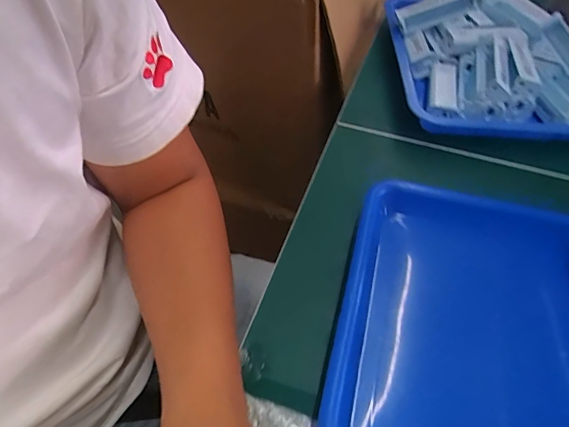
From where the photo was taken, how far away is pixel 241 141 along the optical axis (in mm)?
643

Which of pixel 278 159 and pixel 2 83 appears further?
pixel 278 159

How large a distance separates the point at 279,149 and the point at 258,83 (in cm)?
9.3

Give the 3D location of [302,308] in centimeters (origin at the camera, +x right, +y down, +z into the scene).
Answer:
(2.9, 15.2, 64.7)

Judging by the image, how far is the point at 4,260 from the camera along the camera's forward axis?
8.74 inches

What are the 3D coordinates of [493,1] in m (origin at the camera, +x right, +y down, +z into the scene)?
(0.311, -0.316, 0.600)

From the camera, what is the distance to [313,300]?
635 millimetres

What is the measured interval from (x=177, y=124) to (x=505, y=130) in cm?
35.5

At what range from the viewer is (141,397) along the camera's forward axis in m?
0.384

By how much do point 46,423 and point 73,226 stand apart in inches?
5.26

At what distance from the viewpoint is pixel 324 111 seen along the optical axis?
52.8 cm

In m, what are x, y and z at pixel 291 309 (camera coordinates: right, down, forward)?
(0.011, 0.156, 0.660)

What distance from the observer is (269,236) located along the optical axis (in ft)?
2.661

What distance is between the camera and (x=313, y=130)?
539mm

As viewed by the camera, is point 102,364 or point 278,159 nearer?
point 102,364

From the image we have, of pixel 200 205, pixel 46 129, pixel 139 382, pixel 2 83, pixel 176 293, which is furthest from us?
pixel 139 382

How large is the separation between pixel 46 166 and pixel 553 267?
37.9 centimetres

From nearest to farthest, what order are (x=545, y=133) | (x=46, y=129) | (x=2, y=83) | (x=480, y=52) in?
(x=2, y=83) < (x=46, y=129) < (x=545, y=133) < (x=480, y=52)

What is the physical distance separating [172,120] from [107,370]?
19.7 cm

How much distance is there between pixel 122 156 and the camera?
286 millimetres

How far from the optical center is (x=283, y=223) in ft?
2.563

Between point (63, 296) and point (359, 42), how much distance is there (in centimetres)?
48.7

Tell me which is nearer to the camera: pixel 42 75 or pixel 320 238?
pixel 42 75
